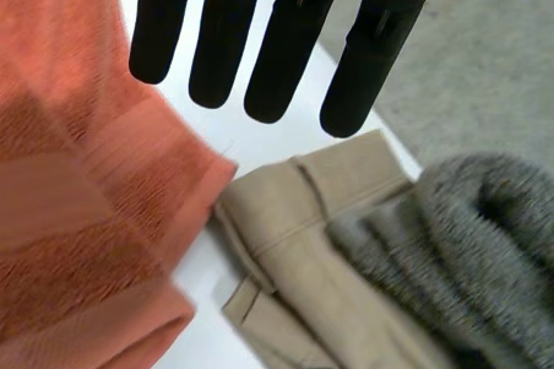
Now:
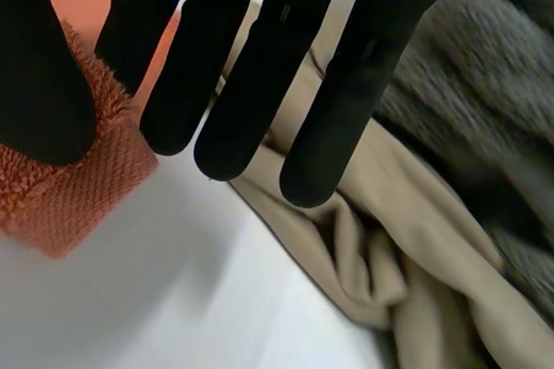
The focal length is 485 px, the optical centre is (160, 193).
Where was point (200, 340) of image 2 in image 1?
out of view
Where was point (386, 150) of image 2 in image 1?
[378, 322]
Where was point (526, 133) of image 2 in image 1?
[503, 334]
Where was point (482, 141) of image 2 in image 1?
[465, 328]
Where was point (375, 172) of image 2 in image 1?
[365, 345]
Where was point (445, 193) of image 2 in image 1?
[431, 365]
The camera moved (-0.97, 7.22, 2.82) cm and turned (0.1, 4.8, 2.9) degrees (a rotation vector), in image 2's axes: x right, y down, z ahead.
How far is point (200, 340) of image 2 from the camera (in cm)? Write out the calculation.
Match in image 1: out of view, so can't triangulate
Depth by eye ≈ 15.2 cm
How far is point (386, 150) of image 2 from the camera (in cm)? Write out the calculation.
Match in image 1: (378, 322)
Lens distortion: small
Corrected for the turn = (378, 322) rotated by (-0.1, -4.8, -2.9) degrees = (337, 309)
Parallax in y = 309 − 150 = 159 px
Pixels from centre = 309 − 193 = 116 px
Depth = (focal length × move down − pixels from centre × move ahead) ÷ parallax = (485 × 7.22 − 116 × 2.82) ÷ 159 = (3501.7 − 327.12) ÷ 159 = 3174.58 ÷ 159 = 20.0 cm
